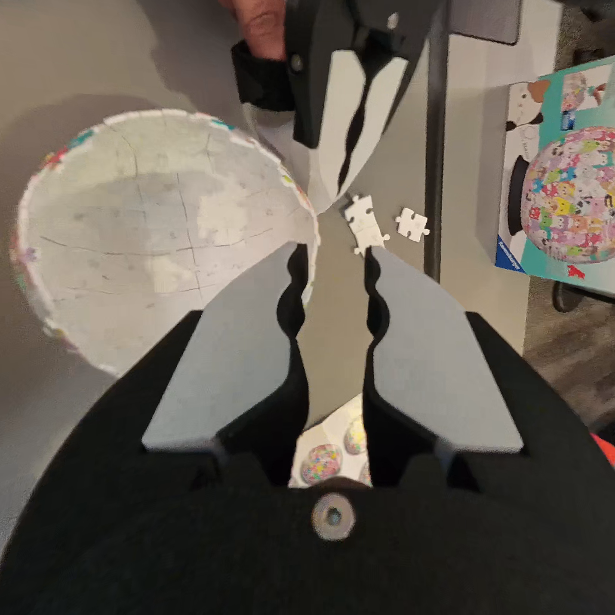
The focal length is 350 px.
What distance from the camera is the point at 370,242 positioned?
0.300 meters

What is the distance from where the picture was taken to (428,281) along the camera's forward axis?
102 mm

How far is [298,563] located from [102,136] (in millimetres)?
157

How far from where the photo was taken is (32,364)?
23.0 centimetres

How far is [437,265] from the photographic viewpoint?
34.5cm

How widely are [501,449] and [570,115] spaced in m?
0.351

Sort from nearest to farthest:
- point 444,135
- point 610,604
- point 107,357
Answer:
point 610,604 < point 107,357 < point 444,135

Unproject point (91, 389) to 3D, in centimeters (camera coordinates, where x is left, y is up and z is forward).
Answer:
(14.1, -5.2, 24.8)

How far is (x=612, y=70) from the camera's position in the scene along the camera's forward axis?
9.37 inches

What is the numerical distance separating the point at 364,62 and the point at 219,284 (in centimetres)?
13.6

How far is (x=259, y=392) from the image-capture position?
74 mm

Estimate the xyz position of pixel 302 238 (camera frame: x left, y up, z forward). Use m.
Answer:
(0.002, 0.036, 0.176)

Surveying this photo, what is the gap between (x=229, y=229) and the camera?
18.1 centimetres

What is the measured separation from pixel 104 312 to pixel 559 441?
0.163 m

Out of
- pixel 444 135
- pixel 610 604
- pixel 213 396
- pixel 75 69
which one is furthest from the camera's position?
pixel 444 135

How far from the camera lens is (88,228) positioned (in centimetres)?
15.3

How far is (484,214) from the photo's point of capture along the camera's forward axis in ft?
1.157

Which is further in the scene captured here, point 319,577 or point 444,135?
point 444,135

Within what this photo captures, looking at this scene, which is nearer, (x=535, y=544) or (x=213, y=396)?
(x=535, y=544)

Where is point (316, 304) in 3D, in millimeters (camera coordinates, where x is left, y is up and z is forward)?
(-9, 5, 299)

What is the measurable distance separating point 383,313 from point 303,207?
0.286 feet

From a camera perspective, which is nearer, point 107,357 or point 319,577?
point 319,577

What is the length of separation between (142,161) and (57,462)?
132mm
